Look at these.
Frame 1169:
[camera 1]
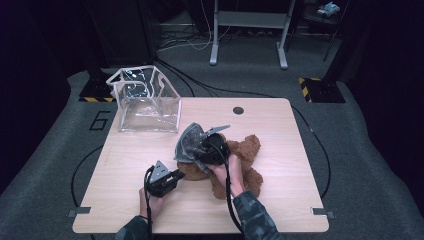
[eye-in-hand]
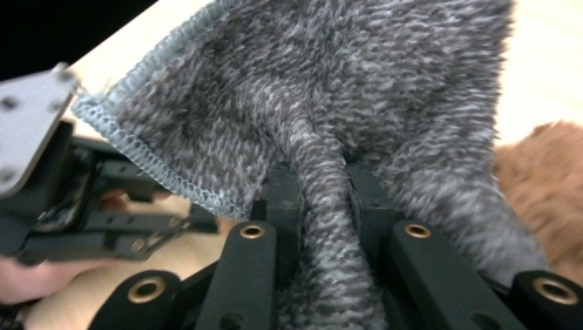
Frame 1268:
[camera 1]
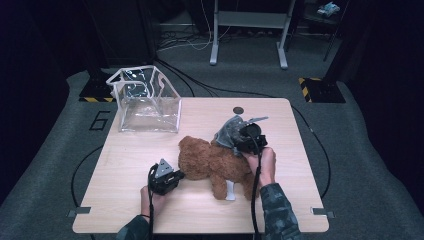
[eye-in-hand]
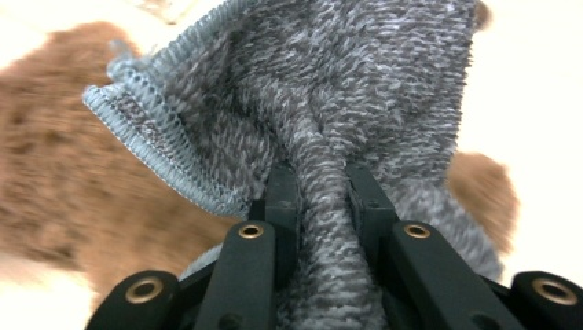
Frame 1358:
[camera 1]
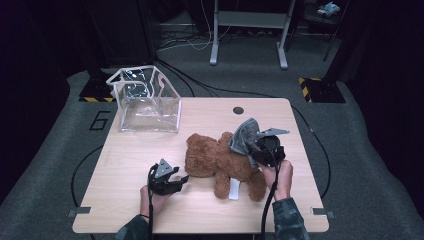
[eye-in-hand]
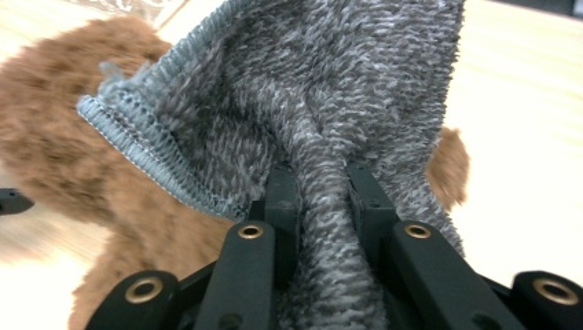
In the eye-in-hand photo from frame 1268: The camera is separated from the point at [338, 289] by 7.3 centimeters.
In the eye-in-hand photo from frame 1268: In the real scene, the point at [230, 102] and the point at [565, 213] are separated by 24.4 centimeters, point to point.
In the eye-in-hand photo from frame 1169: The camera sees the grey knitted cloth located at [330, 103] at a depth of 9.6 centimeters.
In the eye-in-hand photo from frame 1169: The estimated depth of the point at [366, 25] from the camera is 9.2 centimeters.
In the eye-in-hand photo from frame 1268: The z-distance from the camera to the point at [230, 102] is 14.3 centimeters.
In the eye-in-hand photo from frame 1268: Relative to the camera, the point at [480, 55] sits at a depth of 27.0 centimeters.
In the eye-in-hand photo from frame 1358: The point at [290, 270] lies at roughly 8.1 centimeters from the camera.
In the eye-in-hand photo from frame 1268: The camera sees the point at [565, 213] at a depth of 21.1 centimeters.
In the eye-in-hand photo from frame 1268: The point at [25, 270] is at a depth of 22.6 centimeters.
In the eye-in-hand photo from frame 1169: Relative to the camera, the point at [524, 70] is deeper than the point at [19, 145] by 12.7 centimeters.
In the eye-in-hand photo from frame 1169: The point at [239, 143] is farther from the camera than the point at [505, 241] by 3.4 centimeters.
